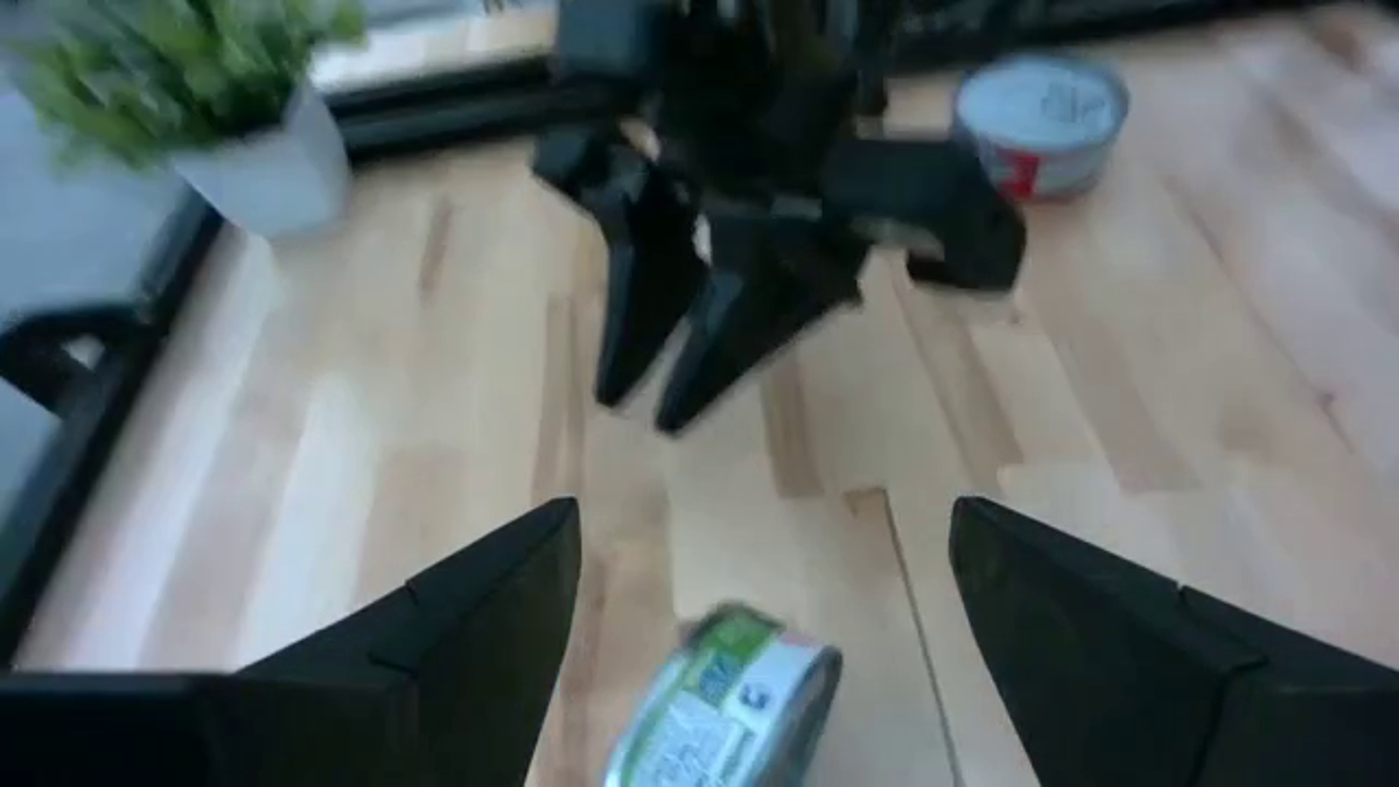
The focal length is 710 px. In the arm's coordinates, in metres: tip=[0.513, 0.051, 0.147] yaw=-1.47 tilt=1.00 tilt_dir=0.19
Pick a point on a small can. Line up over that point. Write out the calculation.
Small can: pixel (1041, 101)
Spot straight below the gripper: (793, 671)
Error right in the picture ≈ 0.147 m
Error up in the picture ≈ 0.290 m
Picture right, in the arm's axes = (cos(yaw), sin(yaw)) = (cos(-1.47), sin(-1.47)) = (0.101, -0.995)
Picture up, in the arm's axes = (-sin(yaw), cos(yaw)) = (0.995, 0.101)
Move = error right * picture right + error up * picture up = 0.147 * (0.101, -0.995) + 0.290 * (0.995, 0.101) = (0.303, -0.117) m
Goal = tip + move = (0.513, 0.051) + (0.303, -0.117) = (0.816, -0.066) m
Distance to move = sqrt(0.303^2 + (-0.117)^2) = 0.325 m
Lined up already (within 0.02 m)? 0.325 >= 0.02, so no
